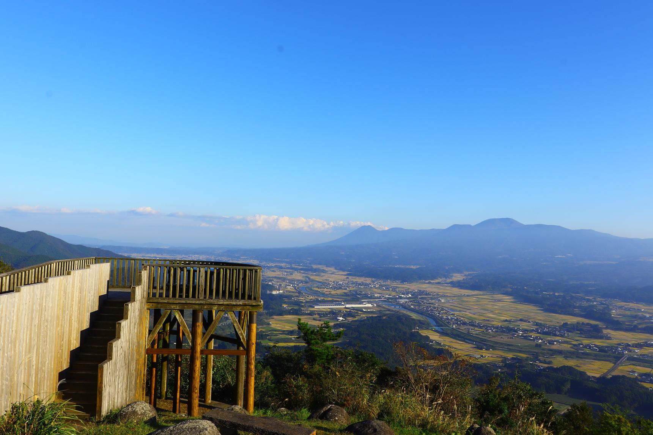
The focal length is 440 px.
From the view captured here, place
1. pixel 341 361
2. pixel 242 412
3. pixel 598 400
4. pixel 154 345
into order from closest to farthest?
pixel 242 412 → pixel 154 345 → pixel 341 361 → pixel 598 400

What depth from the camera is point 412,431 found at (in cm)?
984

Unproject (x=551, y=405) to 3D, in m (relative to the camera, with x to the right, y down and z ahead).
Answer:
(10.29, 8.59, 20.14)

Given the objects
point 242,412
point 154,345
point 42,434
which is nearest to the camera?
point 42,434

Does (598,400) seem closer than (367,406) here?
No

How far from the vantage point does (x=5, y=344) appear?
681 cm

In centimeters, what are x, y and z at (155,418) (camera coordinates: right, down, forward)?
(-357, 420, 920)

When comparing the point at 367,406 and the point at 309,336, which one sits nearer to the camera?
the point at 367,406

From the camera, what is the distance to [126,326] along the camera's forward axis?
10.1 metres

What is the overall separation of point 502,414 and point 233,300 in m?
11.4

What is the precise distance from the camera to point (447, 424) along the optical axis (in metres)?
10.3

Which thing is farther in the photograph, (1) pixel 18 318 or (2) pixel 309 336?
(2) pixel 309 336

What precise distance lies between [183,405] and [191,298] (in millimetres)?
4066

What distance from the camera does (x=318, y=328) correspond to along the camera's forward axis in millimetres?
27141

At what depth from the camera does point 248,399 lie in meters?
12.7

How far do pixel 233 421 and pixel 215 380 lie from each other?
9708 mm

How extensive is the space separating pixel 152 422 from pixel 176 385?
4190 millimetres

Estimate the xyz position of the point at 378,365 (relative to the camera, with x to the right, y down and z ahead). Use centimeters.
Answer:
(280, 800, 2389)

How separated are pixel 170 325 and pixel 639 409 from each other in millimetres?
72053

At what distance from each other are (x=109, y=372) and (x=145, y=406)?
1056 mm

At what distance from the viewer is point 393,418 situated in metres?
10.6

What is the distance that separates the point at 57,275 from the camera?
35.9 feet

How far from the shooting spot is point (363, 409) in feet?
38.4
